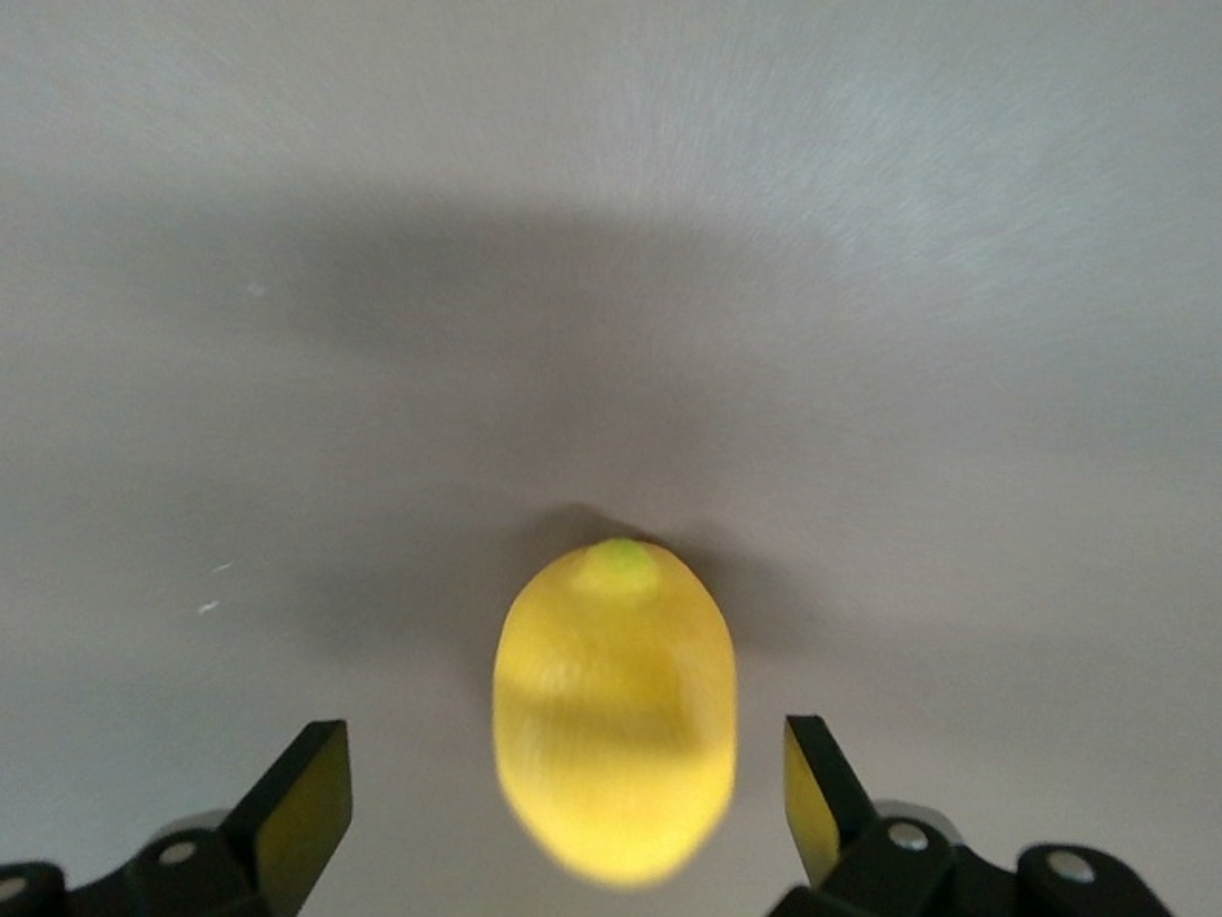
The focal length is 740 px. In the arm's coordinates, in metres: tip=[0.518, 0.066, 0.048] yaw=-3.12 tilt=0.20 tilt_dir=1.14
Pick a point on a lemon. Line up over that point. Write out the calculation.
Lemon: pixel (613, 679)
Going straight down, the gripper lands at: (568, 726)
Error right in the picture: about 0.009 m
Error up in the picture: about 0.010 m
Picture right, in the arm's axes = (cos(yaw), sin(yaw)) = (cos(-3.12), sin(-3.12)) = (-1.000, -0.022)
Picture up, in the arm's axes = (-sin(yaw), cos(yaw)) = (0.022, -1.000)
Move = error right * picture right + error up * picture up = 0.009 * (-1.000, -0.022) + 0.010 * (0.022, -1.000) = (-0.009, -0.010) m
New position = tip + move = (0.518, 0.066) + (-0.009, -0.010) = (0.509, 0.056) m
Length of the move = sqrt((-0.009)^2 + (-0.010)^2) = 0.013 m
Lined up already (within 0.02 m)? 0.013 < 0.02, so yes
